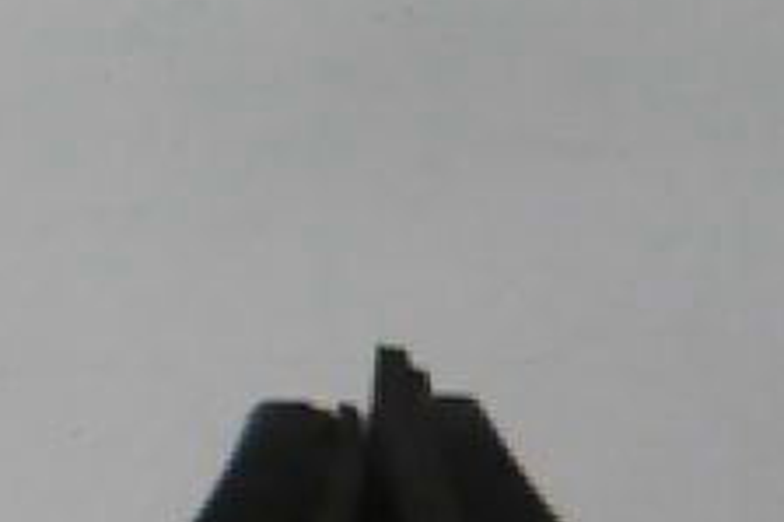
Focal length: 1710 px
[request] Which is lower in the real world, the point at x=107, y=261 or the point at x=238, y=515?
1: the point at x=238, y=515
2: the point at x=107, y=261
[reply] 2
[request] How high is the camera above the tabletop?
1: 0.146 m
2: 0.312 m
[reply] 2
